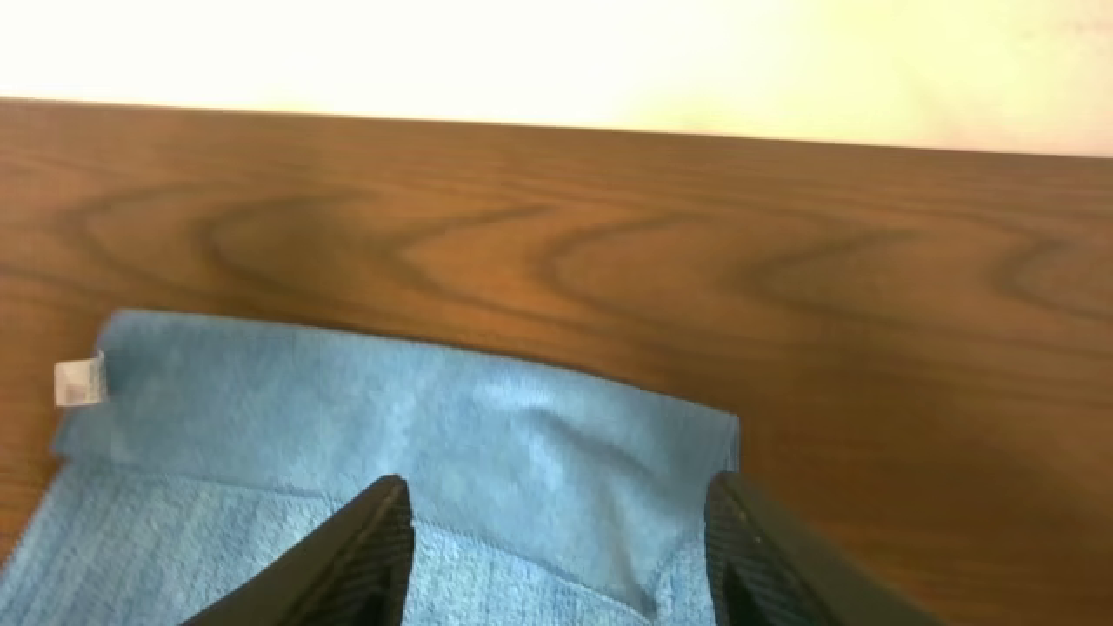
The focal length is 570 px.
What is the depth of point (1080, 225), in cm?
30.2
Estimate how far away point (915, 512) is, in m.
0.237
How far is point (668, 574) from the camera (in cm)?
23.0
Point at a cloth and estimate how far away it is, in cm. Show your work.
Pixel: (559, 463)
Opposite edges: (63, 467), (721, 469)
Span in pixels = sqrt((721 - 63)^2 + (469 - 467)^2) = 658 px
Physical span: about 30.4 cm
Depth = focal length * physical span / span in pixels = 570 * 30.4 / 658 = 26.3 cm
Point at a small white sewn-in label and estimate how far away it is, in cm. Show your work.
Pixel: (79, 374)
Opposite edges: (55, 382), (105, 378)
Span in pixels = sqrt((105 - 55)^2 + (382 - 378)^2) = 50 px
Physical span: about 2.5 cm
Depth = focal length * physical span / span in pixels = 570 * 2.5 / 50 = 28.5 cm
